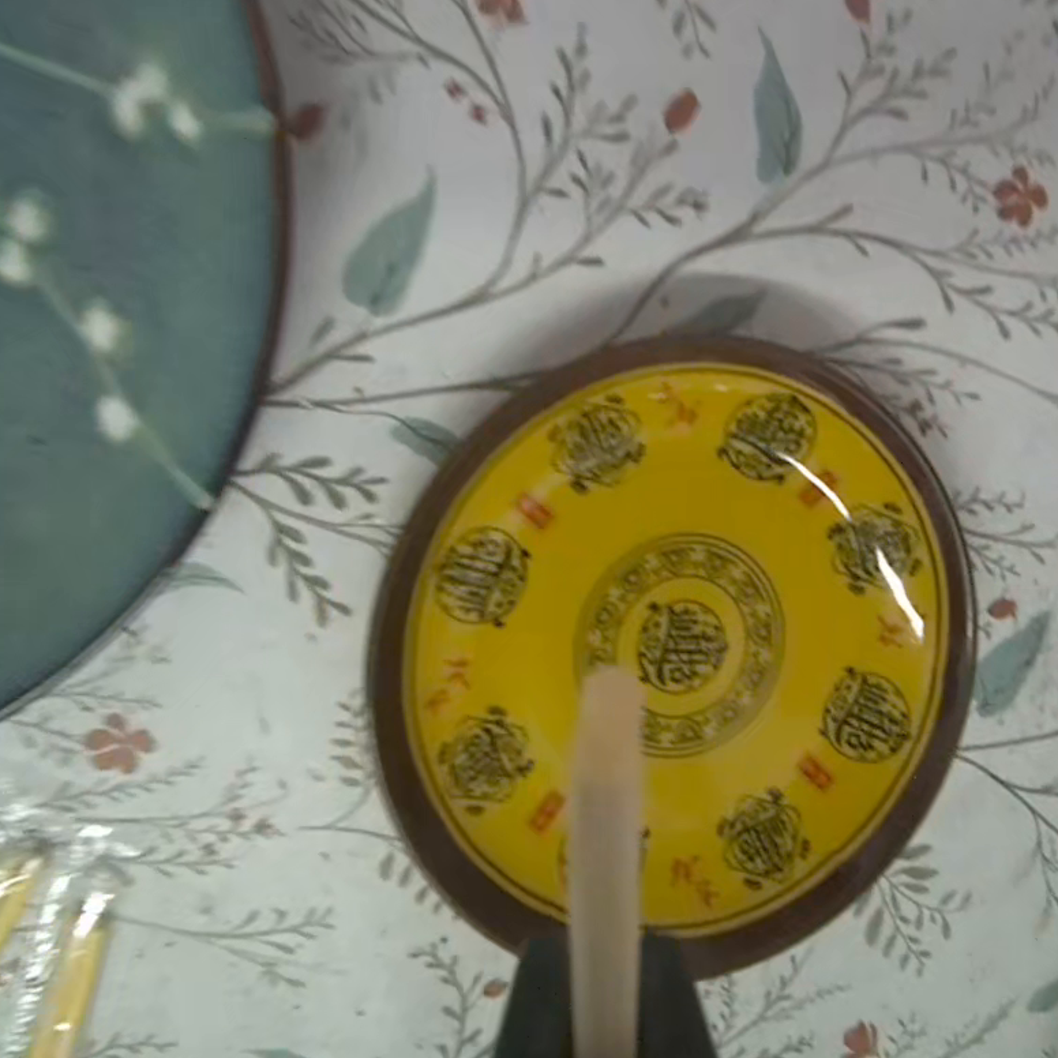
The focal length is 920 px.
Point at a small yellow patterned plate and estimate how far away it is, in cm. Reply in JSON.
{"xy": [780, 522], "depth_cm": 23.7}
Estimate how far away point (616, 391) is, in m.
0.216
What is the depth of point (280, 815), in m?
0.226
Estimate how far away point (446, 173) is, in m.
0.210
